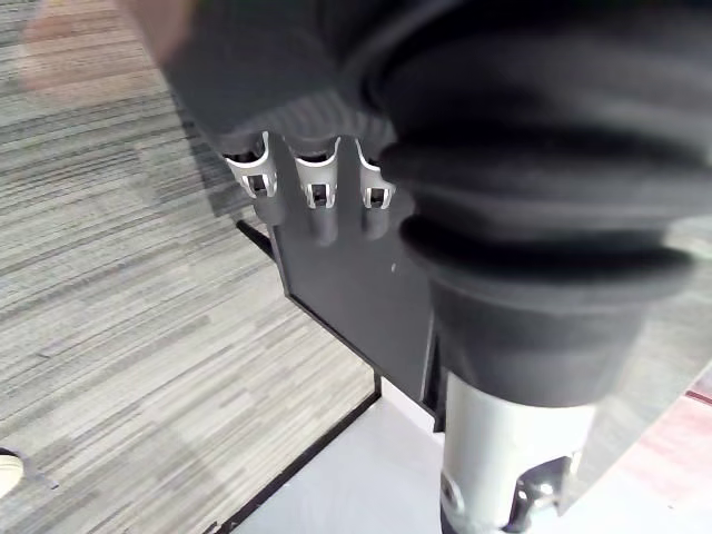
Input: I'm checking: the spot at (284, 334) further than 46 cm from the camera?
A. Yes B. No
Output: A. Yes
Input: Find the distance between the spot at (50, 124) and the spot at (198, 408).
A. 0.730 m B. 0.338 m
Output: A. 0.730 m
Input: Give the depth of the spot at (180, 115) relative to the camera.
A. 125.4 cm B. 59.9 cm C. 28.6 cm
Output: B. 59.9 cm
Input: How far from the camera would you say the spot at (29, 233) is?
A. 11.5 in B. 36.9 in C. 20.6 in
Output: C. 20.6 in
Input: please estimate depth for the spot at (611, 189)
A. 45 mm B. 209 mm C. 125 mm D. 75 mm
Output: A. 45 mm
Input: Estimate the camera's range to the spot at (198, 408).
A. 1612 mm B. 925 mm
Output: B. 925 mm
